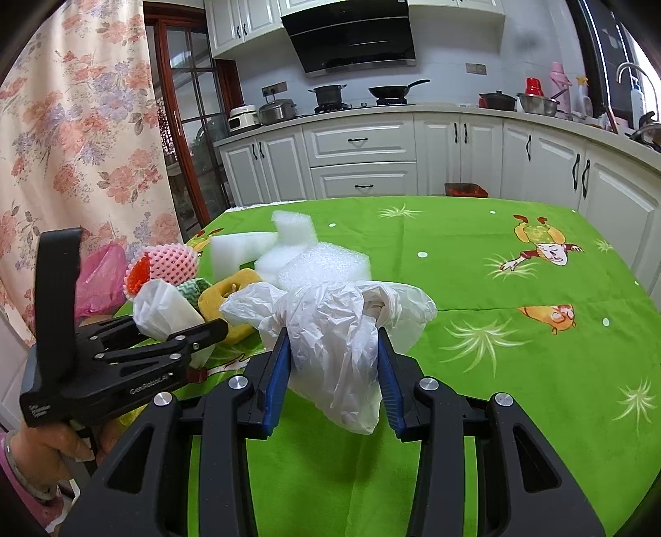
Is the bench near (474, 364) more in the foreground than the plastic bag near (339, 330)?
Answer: No
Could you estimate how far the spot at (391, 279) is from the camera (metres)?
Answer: 0.263 metres
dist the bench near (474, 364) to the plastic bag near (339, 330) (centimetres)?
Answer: 13.0 centimetres
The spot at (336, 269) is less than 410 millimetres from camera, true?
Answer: Yes
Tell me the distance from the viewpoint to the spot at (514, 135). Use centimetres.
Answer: 98.4 centimetres
